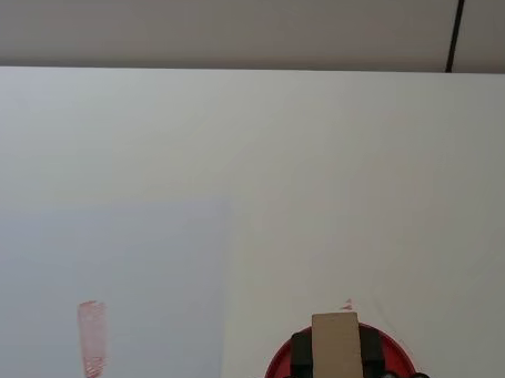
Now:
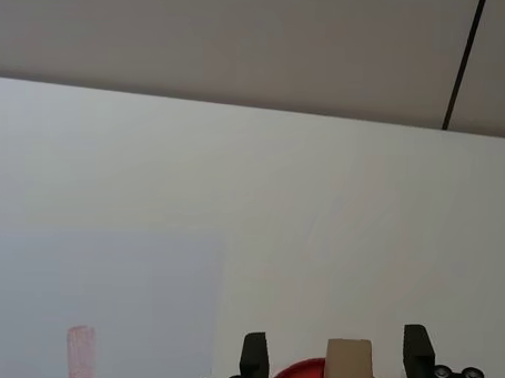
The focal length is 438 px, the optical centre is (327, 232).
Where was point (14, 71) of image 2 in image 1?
[6, 60]
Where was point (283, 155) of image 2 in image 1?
[280, 116]
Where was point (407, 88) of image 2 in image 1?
[405, 31]
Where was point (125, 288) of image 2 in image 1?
[129, 263]
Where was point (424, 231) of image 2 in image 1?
[433, 179]
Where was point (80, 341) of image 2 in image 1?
[88, 318]
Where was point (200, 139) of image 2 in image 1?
[194, 108]
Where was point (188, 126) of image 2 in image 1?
[181, 97]
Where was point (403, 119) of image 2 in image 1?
[404, 66]
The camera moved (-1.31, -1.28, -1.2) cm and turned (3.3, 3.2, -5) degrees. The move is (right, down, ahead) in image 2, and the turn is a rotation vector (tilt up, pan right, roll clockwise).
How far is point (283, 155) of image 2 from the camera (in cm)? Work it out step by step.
Match in image 1: (280, 116)
Lens distortion: small
Without the rotation = (280, 116) rotated by (-3.3, -3.2, 5) degrees = (265, 137)
Parallax in x = 265 - 283 = -18 px
Pixels from centre = 265 - 327 = -62 px
Depth = (focal length * move right - pixels from centre * move ahead) / parallax = (438 * (-1.31) - (-62) * (-1.2)) / (-18) = (-573.78 - 74.4) / (-18) = -648.18 / (-18) = 36.0 cm
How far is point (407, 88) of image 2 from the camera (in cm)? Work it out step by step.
Match in image 1: (405, 31)
Lens distortion: small
Without the rotation = (405, 31) rotated by (-3.3, -3.2, 5) degrees = (394, 69)
Parallax in y = 69 - 88 = -19 px
Pixels from centre = 69 - 232 = -163 px
Depth = (focal length * move down - pixels from centre * move ahead) / parallax = (438 * (-1.28) - (-163) * (-1.2)) / (-19) = (-560.64 - 195.6) / (-19) = -756.24 / (-19) = 39.8 cm
